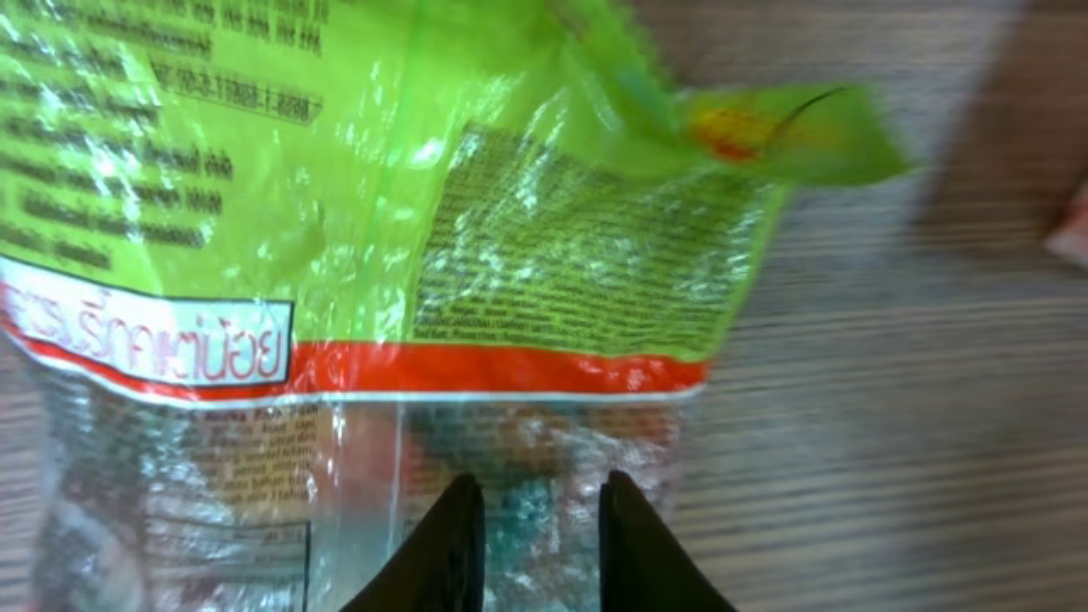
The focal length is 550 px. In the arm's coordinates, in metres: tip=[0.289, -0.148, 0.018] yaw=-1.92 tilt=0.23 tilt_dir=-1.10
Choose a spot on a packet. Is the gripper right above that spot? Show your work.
Packet: at (509, 221)
Where the gripper would land: (520, 424)
Gap right in the image ≈ -0.002 m
Gap up in the image ≈ 0.045 m
Image right, in the arm's axes = (cos(yaw), sin(yaw)) = (cos(-1.92), sin(-1.92)) = (-0.342, -0.940)
Image up, in the arm's axes = (-sin(yaw), cos(yaw)) = (0.940, -0.342)
Move = gap right × image right + gap up × image up = -0.002 × (-0.342, -0.940) + 0.045 × (0.940, -0.342) = (0.043, -0.014) m
Goal = tip + move = (0.289, -0.148) + (0.043, -0.014) = (0.332, -0.162) m
Length of the move = √(0.043² + (-0.014)²) = 0.045 m
Lined up (within 0.02 m)? 0.045 ≥ 0.02, so no
